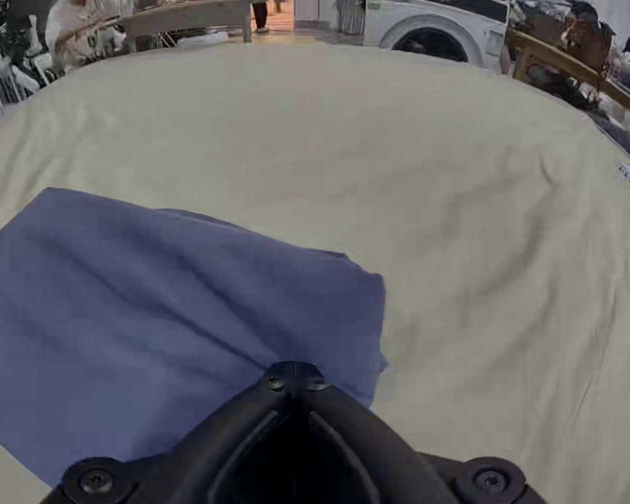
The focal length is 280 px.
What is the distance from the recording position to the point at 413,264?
171mm

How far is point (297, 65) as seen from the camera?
0.471 m

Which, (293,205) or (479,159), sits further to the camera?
(479,159)

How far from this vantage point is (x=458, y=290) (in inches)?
6.29

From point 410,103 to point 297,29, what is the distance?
5804 mm

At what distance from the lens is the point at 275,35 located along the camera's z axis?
12.836 ft

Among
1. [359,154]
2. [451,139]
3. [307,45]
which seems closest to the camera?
[359,154]

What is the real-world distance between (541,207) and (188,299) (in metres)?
0.302

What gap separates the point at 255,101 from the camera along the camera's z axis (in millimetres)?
331

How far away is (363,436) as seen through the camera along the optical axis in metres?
0.064

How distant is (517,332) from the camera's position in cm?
14.1

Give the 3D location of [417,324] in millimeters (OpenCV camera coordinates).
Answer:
(56, 39, 146)

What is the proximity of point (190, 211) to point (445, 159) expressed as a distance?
238mm

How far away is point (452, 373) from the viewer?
12.8 centimetres

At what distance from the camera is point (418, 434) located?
0.361ft

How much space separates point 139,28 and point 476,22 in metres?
1.474

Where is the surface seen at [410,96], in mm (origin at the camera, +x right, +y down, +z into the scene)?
(148, -232, 374)

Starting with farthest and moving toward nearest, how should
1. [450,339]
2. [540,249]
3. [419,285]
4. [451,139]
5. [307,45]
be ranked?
[307,45] → [451,139] → [540,249] → [419,285] → [450,339]

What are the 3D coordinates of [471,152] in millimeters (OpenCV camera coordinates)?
(174, -107, 271)

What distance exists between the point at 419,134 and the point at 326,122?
0.105 metres

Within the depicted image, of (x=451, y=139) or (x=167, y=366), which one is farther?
(x=451, y=139)

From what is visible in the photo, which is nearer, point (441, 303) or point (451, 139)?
point (441, 303)

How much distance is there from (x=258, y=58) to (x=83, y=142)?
0.435m
